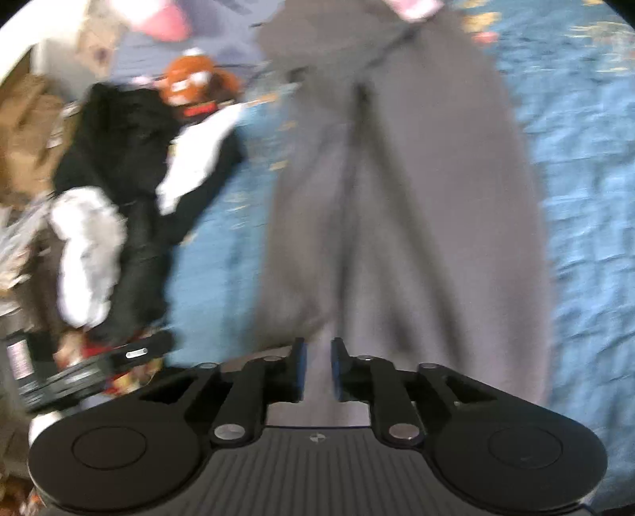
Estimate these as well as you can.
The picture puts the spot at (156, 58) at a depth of 612 millimeters.
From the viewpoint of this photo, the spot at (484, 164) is 144 millimeters away.
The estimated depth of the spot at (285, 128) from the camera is 381 millimeters.
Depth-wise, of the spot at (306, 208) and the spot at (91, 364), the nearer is the spot at (91, 364).
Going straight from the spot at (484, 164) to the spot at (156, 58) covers 965 millimeters.
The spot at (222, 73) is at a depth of 577 millimeters.
